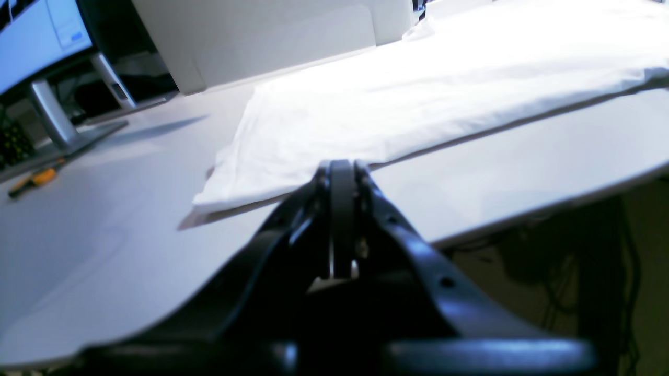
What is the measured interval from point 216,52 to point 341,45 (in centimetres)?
35.7

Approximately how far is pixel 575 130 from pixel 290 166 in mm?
219

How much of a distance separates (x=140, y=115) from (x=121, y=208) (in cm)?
62.6

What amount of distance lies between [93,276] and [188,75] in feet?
2.618

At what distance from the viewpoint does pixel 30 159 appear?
66.5 cm

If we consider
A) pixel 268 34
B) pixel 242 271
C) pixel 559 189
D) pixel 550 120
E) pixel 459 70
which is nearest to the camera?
pixel 242 271

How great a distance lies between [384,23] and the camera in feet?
2.227

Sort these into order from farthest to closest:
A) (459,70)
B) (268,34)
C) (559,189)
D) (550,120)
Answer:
(268,34) → (459,70) → (550,120) → (559,189)

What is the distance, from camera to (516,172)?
7.10 inches

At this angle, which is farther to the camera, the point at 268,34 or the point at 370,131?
the point at 268,34

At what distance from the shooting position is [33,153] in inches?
28.59

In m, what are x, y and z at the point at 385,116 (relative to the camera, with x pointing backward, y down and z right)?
(-0.304, -0.080, 0.049)

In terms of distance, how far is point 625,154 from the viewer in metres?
0.164

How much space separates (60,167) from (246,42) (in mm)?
510

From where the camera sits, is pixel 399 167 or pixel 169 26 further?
pixel 169 26

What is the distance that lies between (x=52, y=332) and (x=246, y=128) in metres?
0.288

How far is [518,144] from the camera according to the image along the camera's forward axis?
20.5cm

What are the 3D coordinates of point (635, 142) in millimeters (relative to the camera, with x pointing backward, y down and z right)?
(-170, -30, 181)

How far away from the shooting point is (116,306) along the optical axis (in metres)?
0.182

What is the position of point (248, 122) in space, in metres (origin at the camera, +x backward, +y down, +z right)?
(-0.417, -0.100, -0.135)

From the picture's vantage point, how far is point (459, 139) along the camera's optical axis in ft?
0.774

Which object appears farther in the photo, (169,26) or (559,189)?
(169,26)

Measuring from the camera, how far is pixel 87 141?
64.5cm
